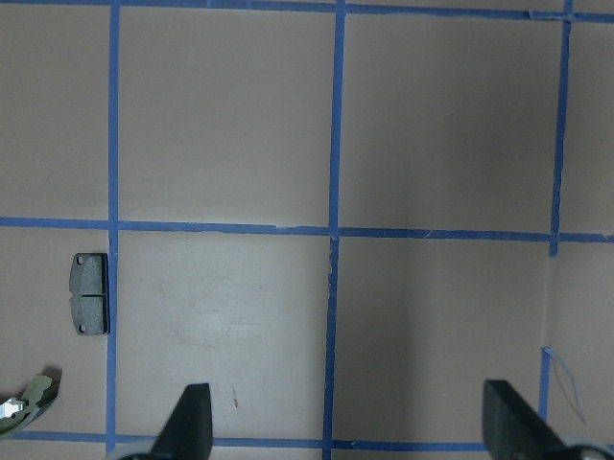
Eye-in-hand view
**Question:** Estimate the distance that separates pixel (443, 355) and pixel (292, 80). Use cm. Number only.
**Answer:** 34.4

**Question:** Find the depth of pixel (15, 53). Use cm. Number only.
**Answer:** 47.2

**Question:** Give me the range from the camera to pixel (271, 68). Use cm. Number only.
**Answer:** 47.6

